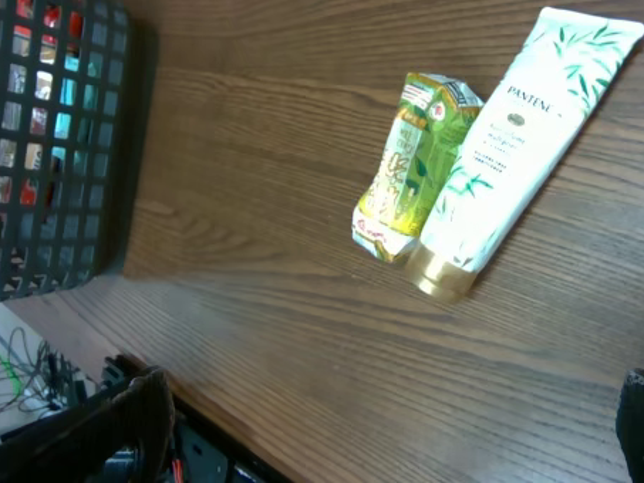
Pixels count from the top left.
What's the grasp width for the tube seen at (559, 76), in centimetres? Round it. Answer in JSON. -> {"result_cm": 6}
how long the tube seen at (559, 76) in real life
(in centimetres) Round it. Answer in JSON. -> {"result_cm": 21}
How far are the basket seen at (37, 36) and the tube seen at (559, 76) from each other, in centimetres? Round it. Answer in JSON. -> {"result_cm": 49}
